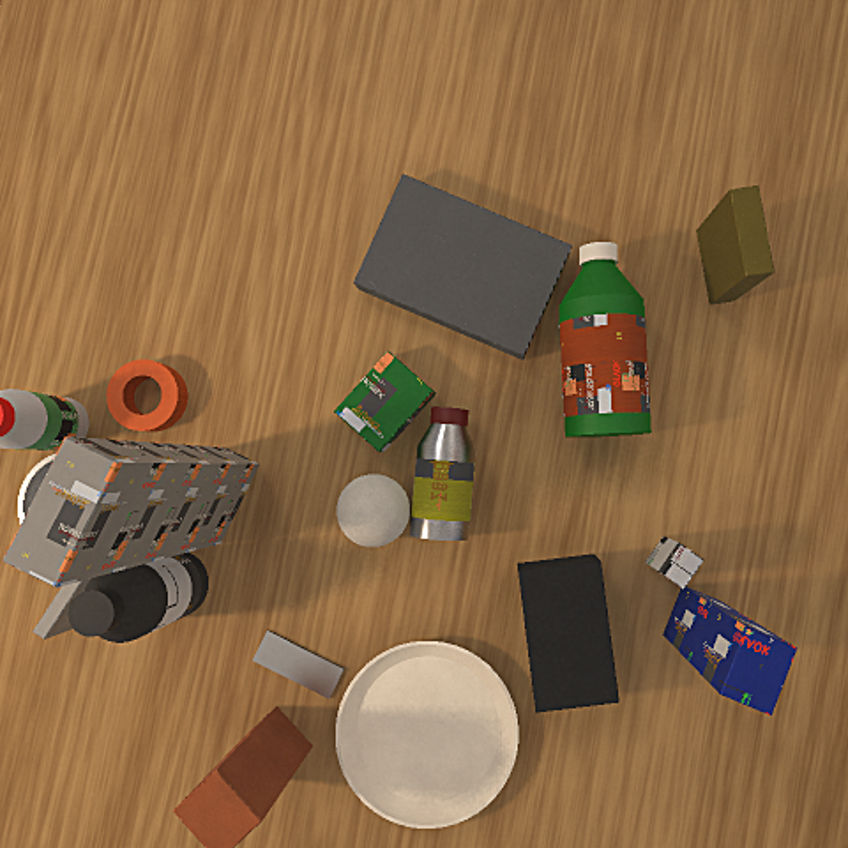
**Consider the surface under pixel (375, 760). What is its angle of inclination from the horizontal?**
1 deg.

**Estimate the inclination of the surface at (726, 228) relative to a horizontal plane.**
90 deg.

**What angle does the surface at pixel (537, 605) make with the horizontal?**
0 deg.

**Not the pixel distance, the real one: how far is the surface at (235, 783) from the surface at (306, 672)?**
12 centimetres.

